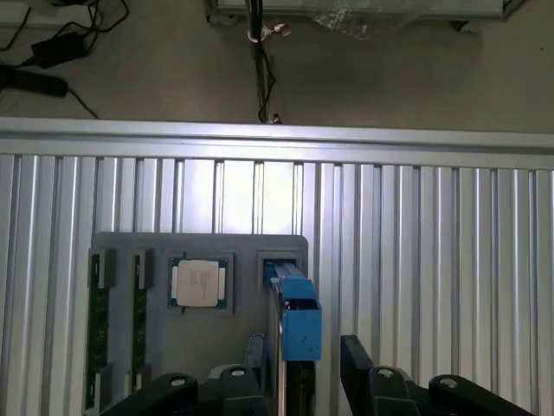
The top rail @ [300, 145] — depth in cm? Tell me briefly.
=> 34.2 cm.
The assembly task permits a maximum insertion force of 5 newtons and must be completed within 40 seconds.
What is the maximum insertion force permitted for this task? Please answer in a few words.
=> 5 newtons
The spot at pixel [216, 56] is how far from the camera in cm? Tell me briefly.
=> Depth: 118.4 cm.
From the viewpoint of this shot, is the square chip @ [199, 283] under 80 cm away? Return a boolean.
=> true
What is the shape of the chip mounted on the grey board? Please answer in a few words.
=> Roughly square
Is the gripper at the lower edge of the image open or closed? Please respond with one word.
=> Open
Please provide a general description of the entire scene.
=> A grey board carrying electronic components and a blue object rests on a ribbed, silver metal surface. Black gripper parts are visible along the lower edge of the image. Beyond the metal surface, cables and other equipment can be seen on the floor.
Which is farther from the spot the photo was taken from, the spot at pixel [394, 262] or the spot at pixel [115, 50]? Tell me briefly.
=> The spot at pixel [115, 50] is more distant.
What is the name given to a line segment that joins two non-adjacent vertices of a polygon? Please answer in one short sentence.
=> Such a line segment is called a diagonal.
